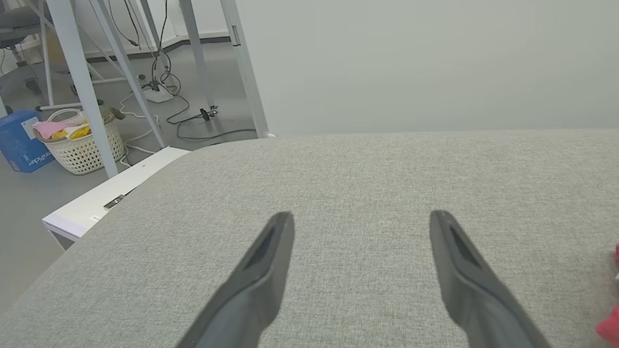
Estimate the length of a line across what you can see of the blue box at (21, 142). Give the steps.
True size ≈ 22.8 cm
Edges: (9, 114), (33, 170)
Size in pixels = sqrt((33 - 9)^2 + (170 - 114)^2) = 61 px
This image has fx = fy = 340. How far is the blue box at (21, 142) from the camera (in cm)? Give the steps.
Depth = focal length * true size / size in pixels = 340 * 22.8 / 61 = 127.1 cm
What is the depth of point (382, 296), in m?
0.220
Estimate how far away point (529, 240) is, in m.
0.241
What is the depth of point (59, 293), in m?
0.266
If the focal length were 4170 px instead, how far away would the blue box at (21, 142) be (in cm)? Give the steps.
Depth = focal length * true size / size in pixels = 4170 * 22.8 / 61 = 1558.6 cm
